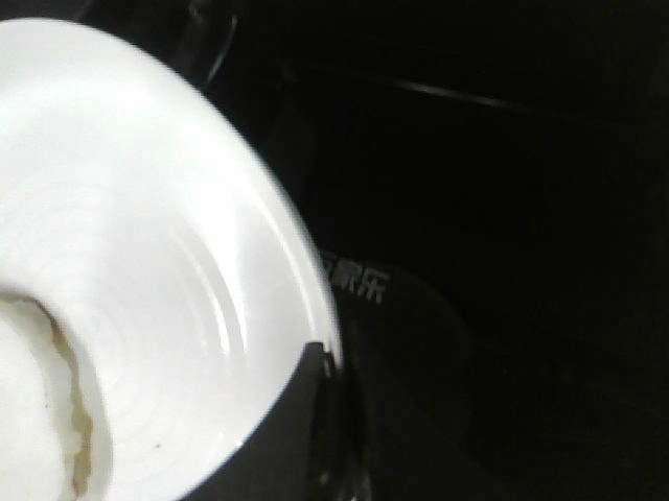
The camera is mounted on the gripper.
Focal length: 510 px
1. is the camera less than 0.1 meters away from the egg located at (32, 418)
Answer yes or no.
No.
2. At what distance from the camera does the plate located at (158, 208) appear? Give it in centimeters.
13.6 centimeters.
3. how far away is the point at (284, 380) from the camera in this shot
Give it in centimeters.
12.4 centimeters.
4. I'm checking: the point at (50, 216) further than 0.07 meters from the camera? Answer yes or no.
Yes.
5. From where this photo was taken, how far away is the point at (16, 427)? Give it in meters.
0.149 meters.
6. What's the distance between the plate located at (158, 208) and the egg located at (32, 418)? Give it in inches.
2.8 inches.
